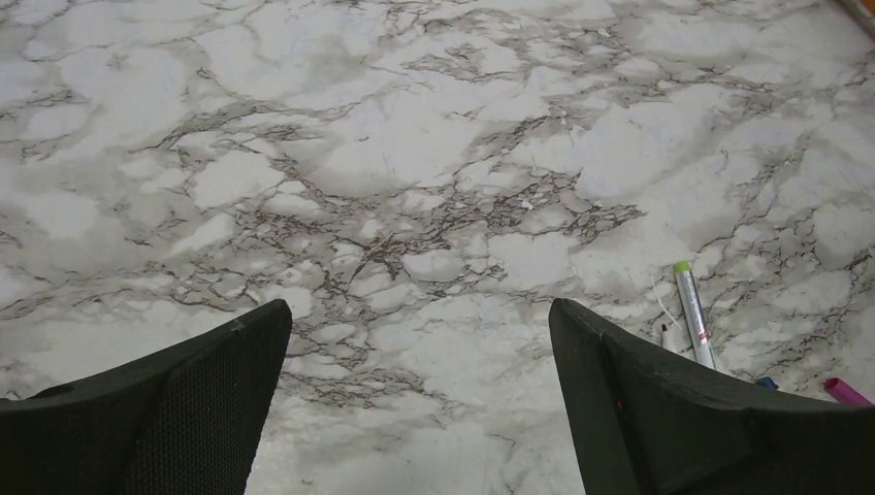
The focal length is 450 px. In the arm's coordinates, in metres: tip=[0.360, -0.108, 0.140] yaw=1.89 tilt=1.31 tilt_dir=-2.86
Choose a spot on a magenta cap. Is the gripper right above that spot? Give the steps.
Magenta cap: at (845, 392)
Going straight down, the gripper lands at: (399, 373)
Offset right in the image ≈ 0.291 m
Offset up in the image ≈ -0.009 m
Image right, in the arm's axes = (cos(yaw), sin(yaw)) = (cos(1.89), sin(1.89)) = (-0.314, 0.949)
Image up, in the arm's axes = (-sin(yaw), cos(yaw)) = (-0.949, -0.314)
Move = offset right × image right + offset up × image up = 0.291 × (-0.314, 0.949) + (-0.009) × (-0.949, -0.314) = (-0.083, 0.279) m
Goal = tip + move = (0.360, -0.108) + (-0.083, 0.279) = (0.277, 0.171) m
Distance to move = √((-0.083)² + 0.279²) = 0.291 m
Lined up (within 0.02 m)? 0.291 ≥ 0.02, so no
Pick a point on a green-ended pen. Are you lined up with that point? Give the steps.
Green-ended pen: at (694, 325)
Going straight down, the gripper lands at: (399, 373)
Offset right in the image ≈ 0.193 m
Offset up in the image ≈ 0.033 m
Image right, in the arm's axes = (cos(yaw), sin(yaw)) = (cos(1.89), sin(1.89)) = (-0.314, 0.949)
Image up, in the arm's axes = (-sin(yaw), cos(yaw)) = (-0.949, -0.314)
Move = offset right × image right + offset up × image up = 0.193 × (-0.314, 0.949) + 0.033 × (-0.949, -0.314) = (-0.092, 0.173) m
Goal = tip + move = (0.360, -0.108) + (-0.092, 0.173) = (0.268, 0.065) m
Distance to move = √((-0.092)² + 0.173²) = 0.196 m
Lined up (within 0.02 m)? 0.196 ≥ 0.02, so no
